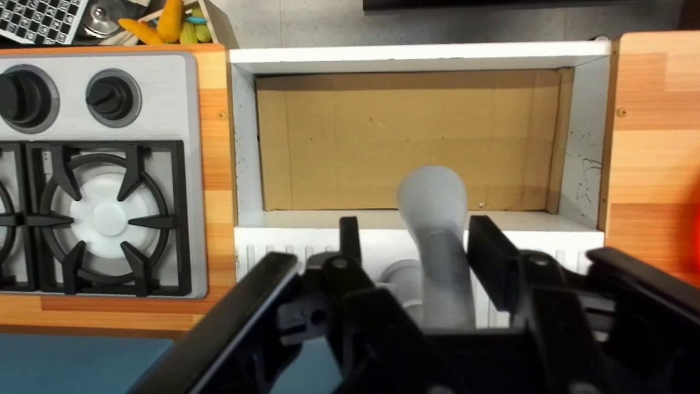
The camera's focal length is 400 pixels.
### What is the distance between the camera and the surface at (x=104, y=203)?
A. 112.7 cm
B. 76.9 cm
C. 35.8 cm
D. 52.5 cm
C. 35.8 cm

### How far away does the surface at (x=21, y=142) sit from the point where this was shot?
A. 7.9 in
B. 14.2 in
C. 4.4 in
B. 14.2 in

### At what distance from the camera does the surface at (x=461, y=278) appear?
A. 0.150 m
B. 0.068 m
A. 0.150 m

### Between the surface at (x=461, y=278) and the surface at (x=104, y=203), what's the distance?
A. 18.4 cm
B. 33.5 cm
B. 33.5 cm

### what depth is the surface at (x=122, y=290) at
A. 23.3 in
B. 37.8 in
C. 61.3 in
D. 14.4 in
D. 14.4 in

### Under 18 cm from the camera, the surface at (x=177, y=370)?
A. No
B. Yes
B. Yes

